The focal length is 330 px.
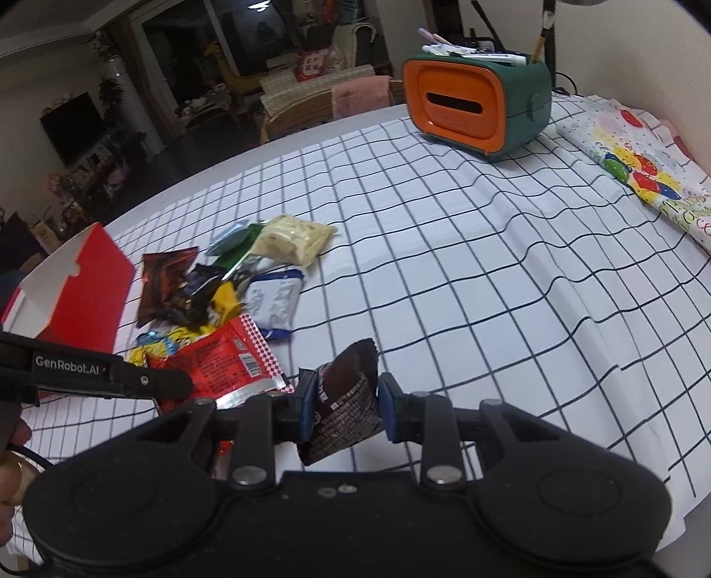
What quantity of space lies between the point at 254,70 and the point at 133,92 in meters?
1.75

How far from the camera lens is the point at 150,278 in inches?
13.05

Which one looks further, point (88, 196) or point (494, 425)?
point (88, 196)

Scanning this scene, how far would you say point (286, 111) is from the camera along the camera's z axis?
2.340 feet

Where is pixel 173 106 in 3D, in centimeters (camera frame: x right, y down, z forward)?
(-253.3, -285.7, 366.2)

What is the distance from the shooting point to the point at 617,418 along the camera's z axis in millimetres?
168

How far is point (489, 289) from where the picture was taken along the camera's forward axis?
268 mm

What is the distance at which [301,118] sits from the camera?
736mm

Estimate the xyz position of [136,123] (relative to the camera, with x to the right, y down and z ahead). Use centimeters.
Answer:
(-290.8, -247.9, 334.1)

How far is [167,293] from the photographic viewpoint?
34.2 cm

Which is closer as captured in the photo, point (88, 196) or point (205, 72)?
point (88, 196)

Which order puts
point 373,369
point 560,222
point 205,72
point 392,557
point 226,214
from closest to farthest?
1. point 392,557
2. point 373,369
3. point 560,222
4. point 226,214
5. point 205,72

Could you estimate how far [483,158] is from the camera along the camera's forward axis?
39.9 centimetres

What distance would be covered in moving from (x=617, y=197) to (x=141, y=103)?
509.3 cm

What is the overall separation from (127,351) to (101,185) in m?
3.43

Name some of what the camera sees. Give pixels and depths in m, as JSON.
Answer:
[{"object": "dark brown snack packet", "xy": [342, 418], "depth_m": 0.128}]

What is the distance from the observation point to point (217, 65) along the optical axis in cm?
344.2

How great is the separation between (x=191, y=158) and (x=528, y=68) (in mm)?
3495
